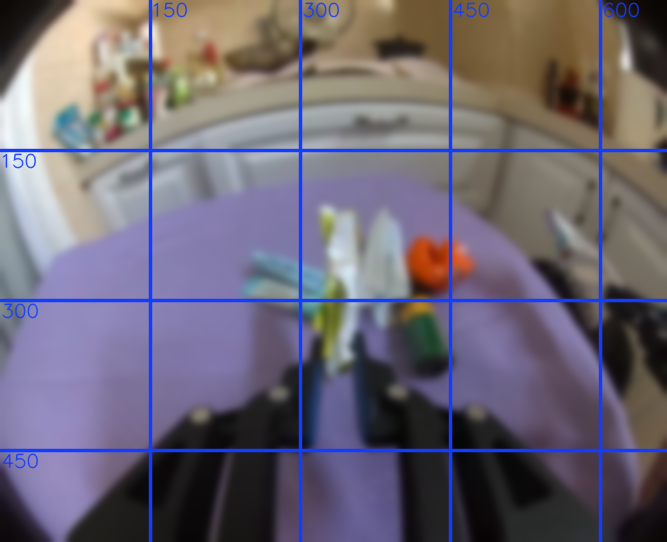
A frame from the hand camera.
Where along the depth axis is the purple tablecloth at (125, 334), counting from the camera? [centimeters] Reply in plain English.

That's 17.7 cm.

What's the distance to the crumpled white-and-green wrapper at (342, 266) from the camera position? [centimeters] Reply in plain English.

Roughly 12.6 cm.

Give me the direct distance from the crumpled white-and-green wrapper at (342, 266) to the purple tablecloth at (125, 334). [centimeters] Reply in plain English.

Approximately 21.8 cm.

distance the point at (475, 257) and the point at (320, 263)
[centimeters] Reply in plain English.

Approximately 15.0 cm.

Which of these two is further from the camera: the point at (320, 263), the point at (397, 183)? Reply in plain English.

the point at (397, 183)

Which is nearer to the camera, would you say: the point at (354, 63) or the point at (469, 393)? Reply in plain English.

The point at (469, 393) is closer to the camera.

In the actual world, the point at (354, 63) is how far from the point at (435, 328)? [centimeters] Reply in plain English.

Somewhere around 65.7 cm.

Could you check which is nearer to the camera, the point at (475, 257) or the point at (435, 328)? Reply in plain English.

Closer: the point at (435, 328)

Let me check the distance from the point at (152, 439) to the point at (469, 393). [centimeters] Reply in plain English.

20.9 cm or so.

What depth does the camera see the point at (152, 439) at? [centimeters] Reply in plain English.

About 11.2 cm.

